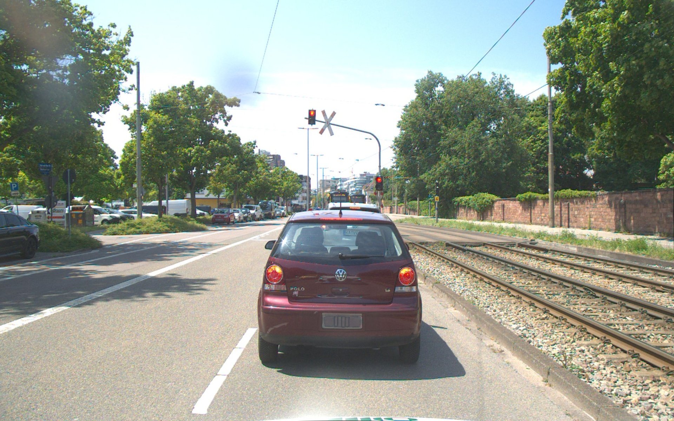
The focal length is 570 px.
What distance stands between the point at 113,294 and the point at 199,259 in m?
6.44

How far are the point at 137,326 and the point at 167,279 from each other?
15.4 ft

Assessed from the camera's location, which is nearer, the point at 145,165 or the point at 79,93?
the point at 79,93

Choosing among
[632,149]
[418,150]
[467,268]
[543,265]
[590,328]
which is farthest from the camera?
[418,150]

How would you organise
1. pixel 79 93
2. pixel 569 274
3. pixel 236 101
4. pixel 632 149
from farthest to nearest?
pixel 236 101 → pixel 632 149 → pixel 79 93 → pixel 569 274

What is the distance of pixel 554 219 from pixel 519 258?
2186cm

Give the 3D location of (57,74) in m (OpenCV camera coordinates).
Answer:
(-12.33, -5.45, 24.54)

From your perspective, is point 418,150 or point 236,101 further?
point 418,150

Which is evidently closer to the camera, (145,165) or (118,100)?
(118,100)

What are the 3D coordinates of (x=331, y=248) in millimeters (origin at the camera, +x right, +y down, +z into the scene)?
(-125, 442, 6379)

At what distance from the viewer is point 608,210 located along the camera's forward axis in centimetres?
3042

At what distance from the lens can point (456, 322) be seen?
775cm

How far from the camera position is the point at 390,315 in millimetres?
5242

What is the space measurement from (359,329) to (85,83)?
19.2 metres

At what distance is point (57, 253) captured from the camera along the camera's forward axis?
20748mm

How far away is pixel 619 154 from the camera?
2684 cm

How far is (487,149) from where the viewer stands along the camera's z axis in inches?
2606

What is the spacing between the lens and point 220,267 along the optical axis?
47.0 feet

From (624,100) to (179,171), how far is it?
3415cm

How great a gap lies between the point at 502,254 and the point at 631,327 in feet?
37.4

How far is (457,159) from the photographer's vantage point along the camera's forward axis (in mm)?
67664

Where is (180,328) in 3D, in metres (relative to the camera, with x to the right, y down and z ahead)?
(-2.03, 1.45, 7.10)

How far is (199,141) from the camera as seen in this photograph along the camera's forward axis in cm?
5091
